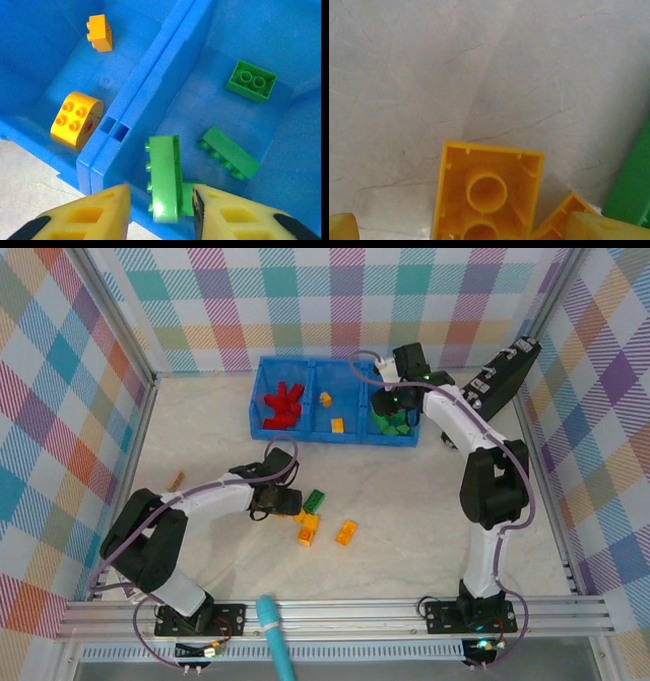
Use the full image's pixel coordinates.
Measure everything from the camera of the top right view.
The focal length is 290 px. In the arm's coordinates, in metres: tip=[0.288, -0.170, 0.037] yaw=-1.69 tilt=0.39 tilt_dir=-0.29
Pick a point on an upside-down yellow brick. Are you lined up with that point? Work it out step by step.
Upside-down yellow brick: at (483, 221)
Where the gripper would land: (460, 228)
Offset right in the picture ≈ 0.008 m
Offset up in the picture ≈ 0.003 m
Picture right, in the arm's axes = (cos(yaw), sin(yaw)) = (cos(-1.69), sin(-1.69)) = (-0.119, -0.993)
Picture up, in the arm's axes = (-sin(yaw), cos(yaw)) = (0.993, -0.119)
Move = offset right × picture right + offset up × picture up = 0.008 × (-0.119, -0.993) + 0.003 × (0.993, -0.119) = (0.002, -0.008) m
New position = tip + move = (0.288, -0.170) + (0.002, -0.008) = (0.290, -0.178) m
Distance to move = √(0.002² + (-0.008)²) = 0.008 m
Lined up (within 0.02 m)? 0.008 < 0.02, so yes
